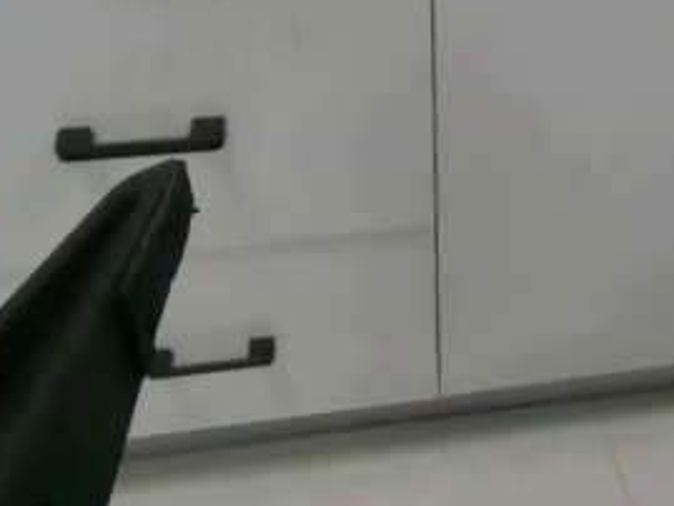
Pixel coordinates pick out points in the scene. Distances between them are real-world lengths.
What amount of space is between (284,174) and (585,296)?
279mm

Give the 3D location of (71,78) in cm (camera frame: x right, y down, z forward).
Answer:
(-15.6, -10.4, 50.7)

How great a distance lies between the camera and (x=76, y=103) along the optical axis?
1.703ft

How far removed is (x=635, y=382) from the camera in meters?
0.831

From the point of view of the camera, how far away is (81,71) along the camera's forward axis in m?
0.504

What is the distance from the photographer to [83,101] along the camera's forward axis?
20.40 inches

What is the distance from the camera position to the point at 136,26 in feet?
1.597

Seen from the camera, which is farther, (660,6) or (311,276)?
(311,276)

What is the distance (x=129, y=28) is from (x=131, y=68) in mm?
26

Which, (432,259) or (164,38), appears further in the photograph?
(432,259)

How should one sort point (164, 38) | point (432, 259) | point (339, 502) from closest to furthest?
point (164, 38) < point (432, 259) < point (339, 502)

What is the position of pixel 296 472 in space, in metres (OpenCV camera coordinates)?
(-0.037, 0.214, 0.817)

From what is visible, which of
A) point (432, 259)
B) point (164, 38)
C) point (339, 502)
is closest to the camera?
point (164, 38)

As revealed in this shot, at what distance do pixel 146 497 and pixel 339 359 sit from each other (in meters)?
0.261

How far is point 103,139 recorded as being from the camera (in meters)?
0.537

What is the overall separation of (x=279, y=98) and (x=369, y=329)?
0.229 meters

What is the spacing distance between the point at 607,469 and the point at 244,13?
563mm

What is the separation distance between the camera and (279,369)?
0.695 m

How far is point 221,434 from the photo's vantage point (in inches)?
32.62

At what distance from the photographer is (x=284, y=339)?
67.4cm

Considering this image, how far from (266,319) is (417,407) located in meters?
0.237

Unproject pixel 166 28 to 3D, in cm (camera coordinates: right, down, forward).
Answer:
(-9.7, -13.1, 48.9)
